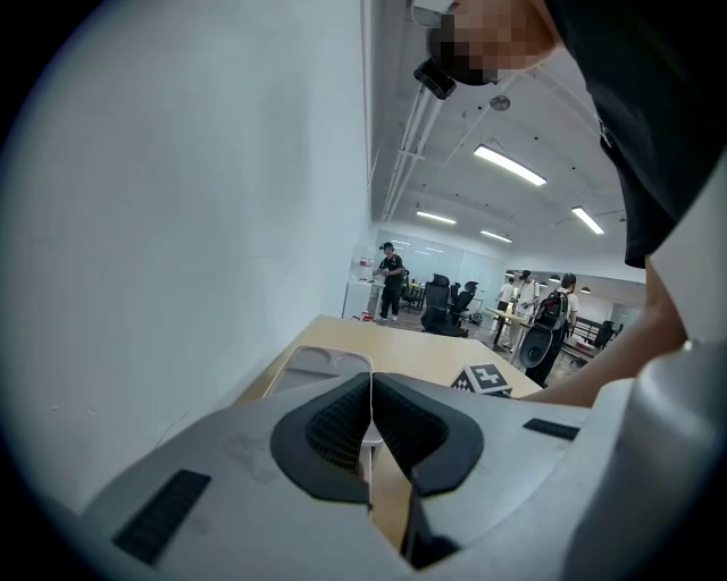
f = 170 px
- Range to the point at <416, 229>, in metres? No need to be exact. Just the number.
= 4.5
- From the camera, how far is the point at <332, 347>, in metres? No need to be exact. Just the number.
= 0.6
- camera distance: the point at <510, 190> less than the point at <260, 376>?
= No
- What's the z-distance of the point at <358, 234> from the camera, in metres? No need to be exact. Just the number.
= 2.2
- What's the depth of the point at <316, 277> in this frame, in metres? No need to be exact. Just the number.
= 0.8
- Next, the distance between the point at <260, 376> and the point at <316, 277>. Give it in metres. No need to be exact. Just the number.
= 0.5
- Tell me the distance from the camera to the point at <517, 213>. Give it in metres. No need to be exact. Just the number.
= 3.6
